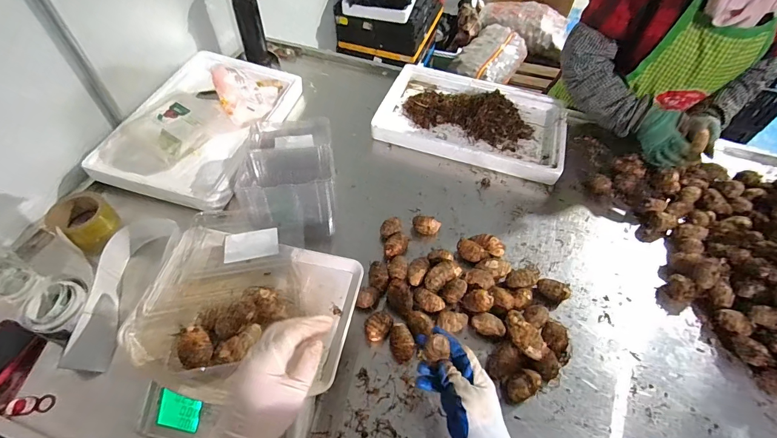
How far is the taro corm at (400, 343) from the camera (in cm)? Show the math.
Opposite edges: (400, 322), (404, 363)
Physical span: about 6.7 cm
Span in the image = sqrt((404 - 400)^2 + (363 - 322)^2) = 41 px
Focal length: about 360 px
Depth = focal length * physical span / span in the image = 360 * 6.7 / 41 = 58.8 cm
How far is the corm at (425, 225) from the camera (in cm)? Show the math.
Opposite edges: (412, 225), (441, 225)
Physical span: about 6.0 cm
Span in the image = 441 - 412 = 29 px
Depth = focal length * physical span / span in the image = 360 * 6.0 / 29 = 74.5 cm
